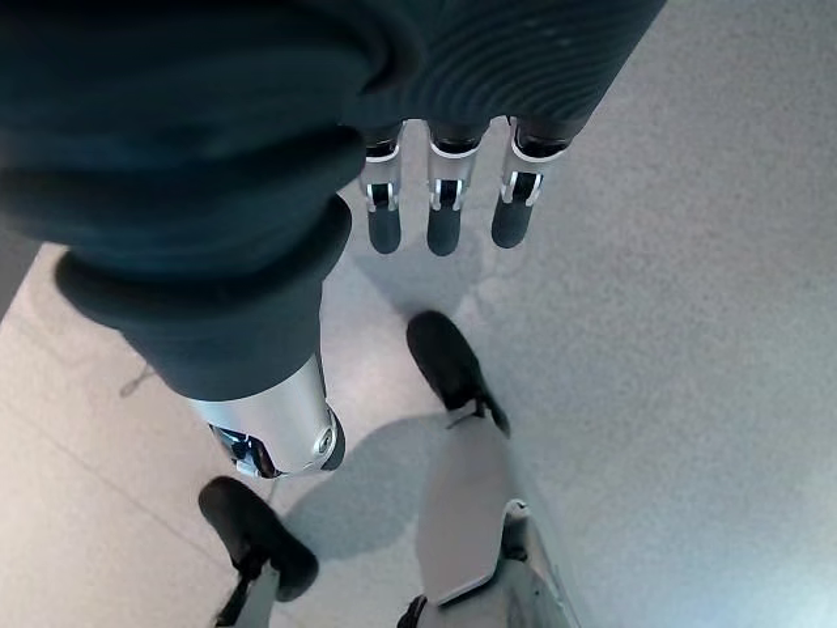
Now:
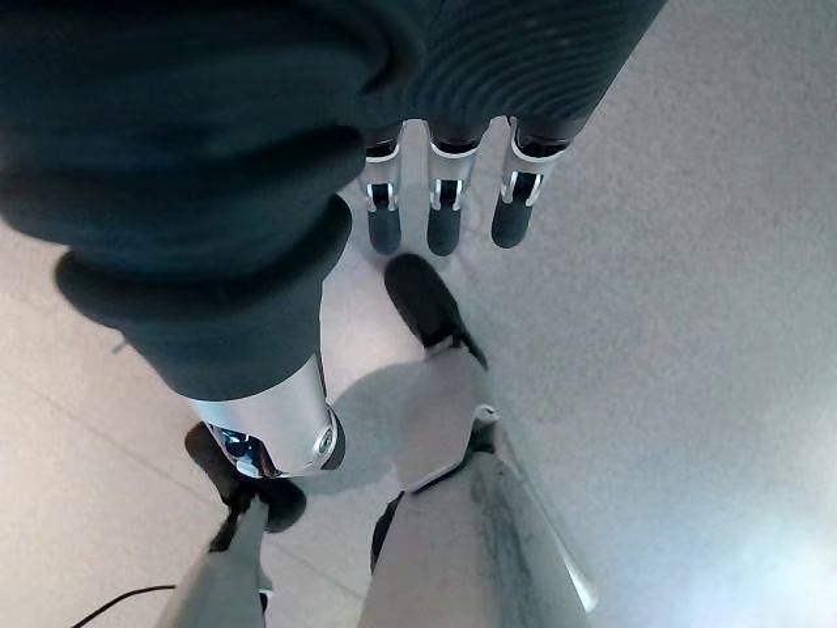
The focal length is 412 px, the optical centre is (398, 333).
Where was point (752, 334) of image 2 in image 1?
[789, 400]
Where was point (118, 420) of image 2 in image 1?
[133, 473]
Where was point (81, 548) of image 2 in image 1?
[87, 606]
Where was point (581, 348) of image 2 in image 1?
[608, 411]
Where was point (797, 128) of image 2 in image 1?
[824, 193]
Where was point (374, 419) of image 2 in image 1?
[392, 479]
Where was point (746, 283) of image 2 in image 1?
[780, 347]
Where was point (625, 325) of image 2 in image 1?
[655, 388]
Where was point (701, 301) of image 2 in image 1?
[734, 365]
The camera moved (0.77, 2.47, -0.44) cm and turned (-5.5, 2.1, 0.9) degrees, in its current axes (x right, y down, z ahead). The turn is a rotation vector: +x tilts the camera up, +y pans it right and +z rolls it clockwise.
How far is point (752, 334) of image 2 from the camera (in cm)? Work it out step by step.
In image 1: (789, 400)
Lens distortion: small
Without the rotation = (789, 400) rotated by (5.5, -2.1, -0.9) degrees = (758, 353)
Disparity in y = 353 - 334 = 19 px
Pixels from centre = 353 - 333 = 20 px
Depth = (focal length * move down - pixels from centre * move ahead) / disparity = (412 * 2.47 - 20 * (-0.44)) / 19 = (1017.64 - (-8.8)) / 19 = 1026.44 / 19 = 54.0 cm
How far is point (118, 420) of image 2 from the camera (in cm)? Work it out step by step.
In image 1: (133, 473)
Lens distortion: small
Without the rotation = (133, 473) rotated by (5.5, -2.1, -0.9) degrees = (121, 437)
Disparity in y = 437 - 420 = 17 px
Pixels from centre = 437 - 333 = 104 px
Depth = (focal length * move down - pixels from centre * move ahead) / disparity = (412 * 2.47 - 104 * (-0.44)) / 17 = (1017.64 - (-45.76)) / 17 = 1063.4 / 17 = 62.6 cm
